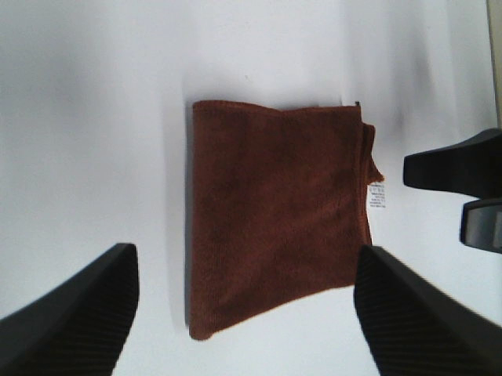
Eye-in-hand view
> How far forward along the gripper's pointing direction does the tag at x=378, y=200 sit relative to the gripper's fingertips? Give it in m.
0.212 meters.
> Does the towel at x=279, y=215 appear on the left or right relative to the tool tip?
Right.
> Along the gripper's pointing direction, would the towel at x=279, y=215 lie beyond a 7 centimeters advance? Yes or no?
Yes.
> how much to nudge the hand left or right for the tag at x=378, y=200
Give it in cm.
Right 11.8 centimeters.
